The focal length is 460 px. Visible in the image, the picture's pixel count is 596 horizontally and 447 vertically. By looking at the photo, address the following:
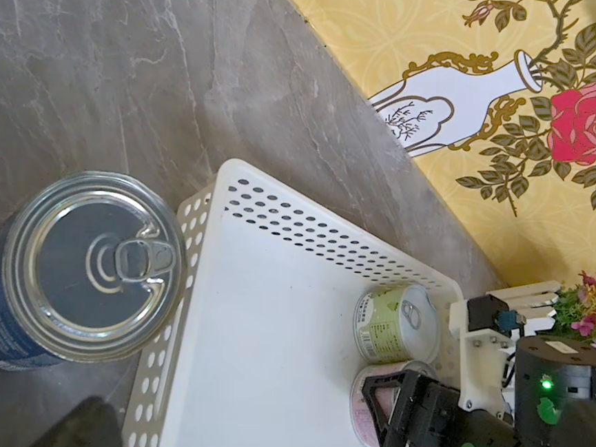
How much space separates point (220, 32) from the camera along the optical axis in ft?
1.537

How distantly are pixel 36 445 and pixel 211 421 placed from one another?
12.18 inches

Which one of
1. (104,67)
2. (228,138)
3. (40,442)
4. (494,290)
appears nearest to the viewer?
(40,442)

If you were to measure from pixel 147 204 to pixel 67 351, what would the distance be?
2.93 inches

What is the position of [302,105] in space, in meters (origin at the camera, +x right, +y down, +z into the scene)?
(0.007, -0.134, 0.538)

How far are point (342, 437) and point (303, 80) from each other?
366mm

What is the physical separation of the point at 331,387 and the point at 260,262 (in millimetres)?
137

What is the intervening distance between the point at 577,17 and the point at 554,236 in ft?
1.206

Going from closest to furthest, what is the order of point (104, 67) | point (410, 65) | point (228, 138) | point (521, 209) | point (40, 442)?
point (40, 442), point (104, 67), point (228, 138), point (410, 65), point (521, 209)

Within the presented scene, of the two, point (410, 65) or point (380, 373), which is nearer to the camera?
point (380, 373)

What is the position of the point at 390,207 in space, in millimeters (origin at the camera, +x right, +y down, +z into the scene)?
(128, -23, 624)

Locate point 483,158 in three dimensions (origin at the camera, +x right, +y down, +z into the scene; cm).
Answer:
(28.4, -9.5, 67.9)

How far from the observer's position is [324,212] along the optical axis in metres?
0.394

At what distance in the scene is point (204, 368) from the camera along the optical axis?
1.253ft

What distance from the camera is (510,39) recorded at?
535mm

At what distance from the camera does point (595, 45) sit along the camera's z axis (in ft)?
1.666

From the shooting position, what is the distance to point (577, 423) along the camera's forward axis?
9.0cm

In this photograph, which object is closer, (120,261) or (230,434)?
(120,261)

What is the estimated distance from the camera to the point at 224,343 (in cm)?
39.8

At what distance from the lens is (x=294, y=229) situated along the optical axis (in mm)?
420

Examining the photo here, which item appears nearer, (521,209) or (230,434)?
(230,434)

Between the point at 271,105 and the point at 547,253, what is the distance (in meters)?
0.564

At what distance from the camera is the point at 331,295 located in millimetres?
497
